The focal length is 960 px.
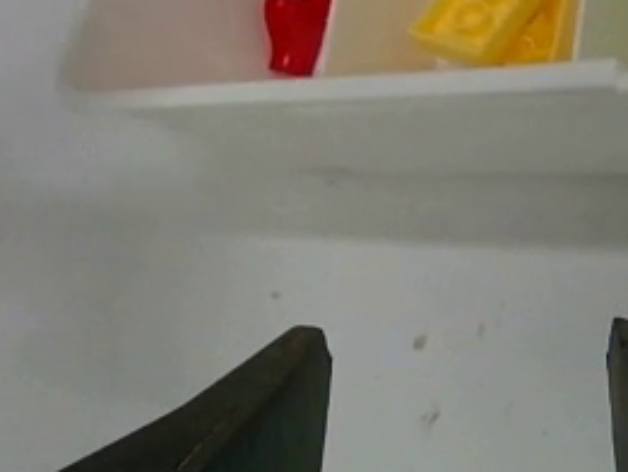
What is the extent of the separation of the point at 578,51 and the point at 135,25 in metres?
0.170

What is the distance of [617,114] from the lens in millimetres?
232

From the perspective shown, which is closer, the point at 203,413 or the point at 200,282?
the point at 203,413

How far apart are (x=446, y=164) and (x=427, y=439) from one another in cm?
9.4

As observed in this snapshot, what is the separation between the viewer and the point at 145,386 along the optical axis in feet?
1.343

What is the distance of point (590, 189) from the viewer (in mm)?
309

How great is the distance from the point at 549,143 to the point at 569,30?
5.0 cm

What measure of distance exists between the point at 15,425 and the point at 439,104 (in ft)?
0.928

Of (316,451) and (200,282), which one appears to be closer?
(316,451)

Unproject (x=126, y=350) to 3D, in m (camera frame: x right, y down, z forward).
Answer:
(-0.076, 0.048, 0.422)

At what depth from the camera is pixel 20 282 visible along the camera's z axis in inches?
18.72

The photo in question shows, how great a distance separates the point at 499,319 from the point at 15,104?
305 millimetres

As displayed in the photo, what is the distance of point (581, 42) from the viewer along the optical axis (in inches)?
9.77

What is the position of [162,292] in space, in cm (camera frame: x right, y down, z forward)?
(-6.1, 2.4, 41.8)

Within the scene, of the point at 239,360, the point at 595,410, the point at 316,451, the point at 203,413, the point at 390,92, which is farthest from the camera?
the point at 239,360

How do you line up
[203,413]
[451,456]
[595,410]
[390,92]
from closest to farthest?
1. [203,413]
2. [390,92]
3. [595,410]
4. [451,456]

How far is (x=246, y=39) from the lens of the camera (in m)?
0.389

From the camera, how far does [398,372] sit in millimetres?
337

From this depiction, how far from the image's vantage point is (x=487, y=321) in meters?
0.320

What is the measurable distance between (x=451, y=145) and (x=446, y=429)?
0.315 ft

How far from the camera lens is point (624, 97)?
217 mm

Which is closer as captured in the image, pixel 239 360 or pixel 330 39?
pixel 330 39

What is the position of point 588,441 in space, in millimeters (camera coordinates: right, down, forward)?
(85, 64, 288)
